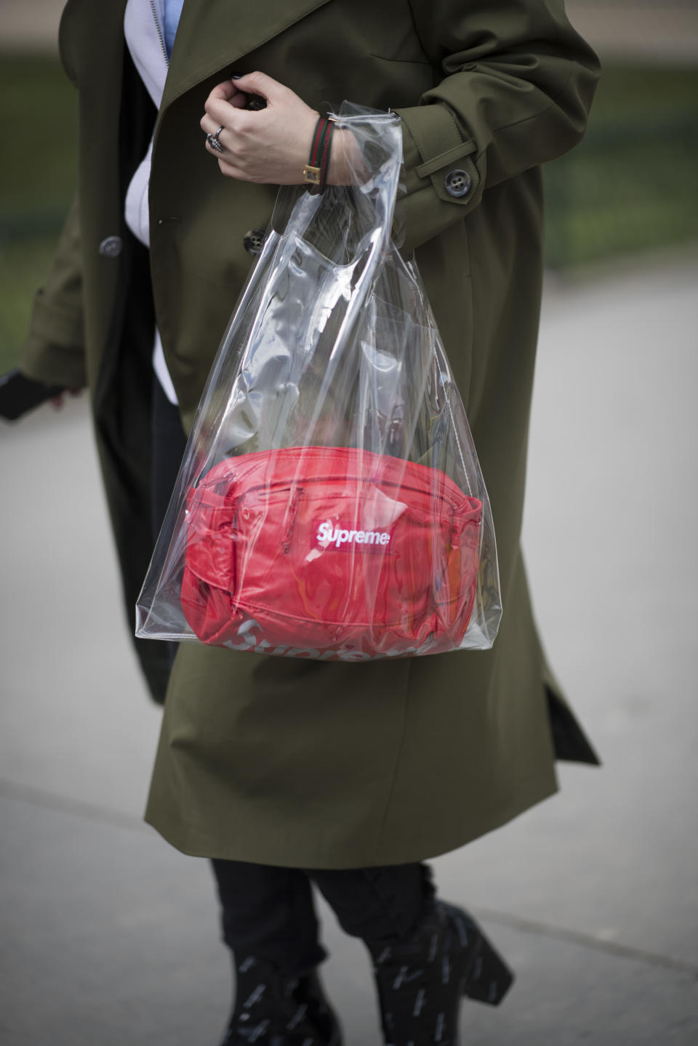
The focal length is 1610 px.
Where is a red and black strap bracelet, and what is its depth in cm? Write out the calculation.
Location: (319, 154)
Edge pixels: (314, 185), (326, 116)
Size in the image = √((326 - 314)² + (185 - 116)²) = 70 px
True size ≈ 7.1 cm
Depth = focal length × true size / size in the image = 1610 × 7.1 / 70 = 163.3 cm
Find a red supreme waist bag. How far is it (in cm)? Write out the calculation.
Location: (330, 556)
Edge pixels: (187, 549), (476, 562)
Size in the image = √((476 - 187)² + (562 - 549)²) = 289 px
True size ≈ 28.7 cm
Depth = focal length × true size / size in the image = 1610 × 28.7 / 289 = 159.9 cm
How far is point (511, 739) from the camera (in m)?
1.988
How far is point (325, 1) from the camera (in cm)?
163.3
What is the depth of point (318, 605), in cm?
158.1
